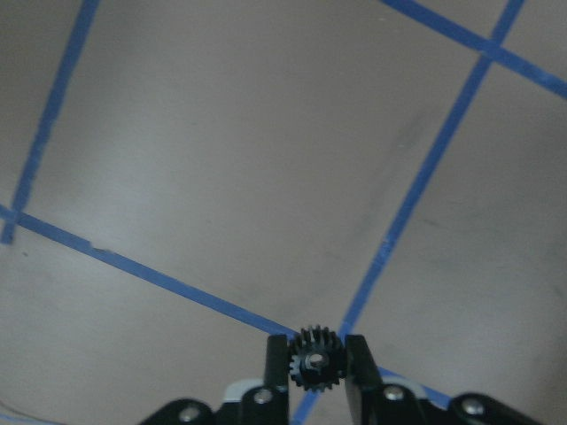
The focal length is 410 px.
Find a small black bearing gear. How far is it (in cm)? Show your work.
Pixel: (317, 360)
Opposite edges: (317, 326), (317, 390)
Span in the image = 390 − 326 = 64 px
Physical span ≈ 2.4 cm
Depth = focal length × physical span / span in the image = 410 × 2.4 / 64 = 15.4 cm
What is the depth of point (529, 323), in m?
0.30
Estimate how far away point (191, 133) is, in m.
0.27
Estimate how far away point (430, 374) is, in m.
0.31
